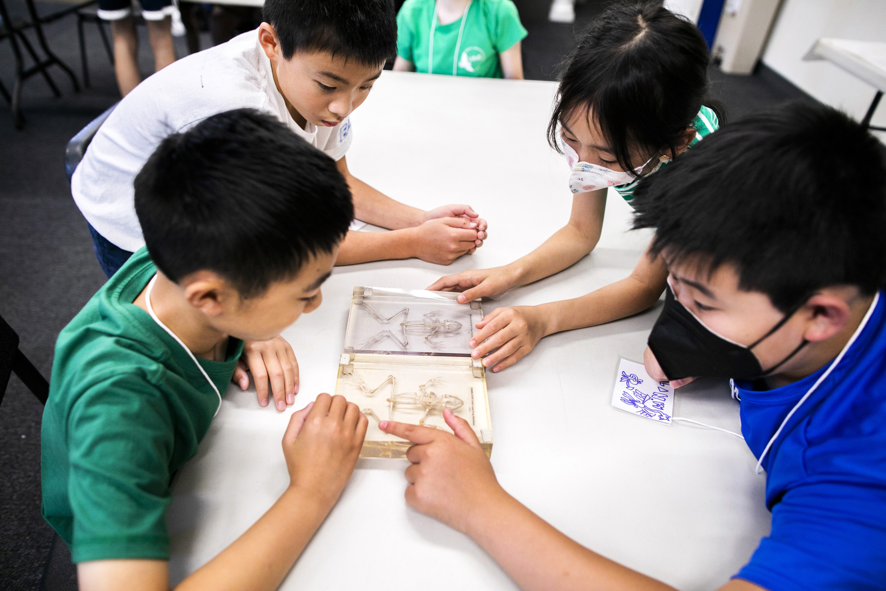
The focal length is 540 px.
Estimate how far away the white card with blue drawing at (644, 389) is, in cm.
88.3
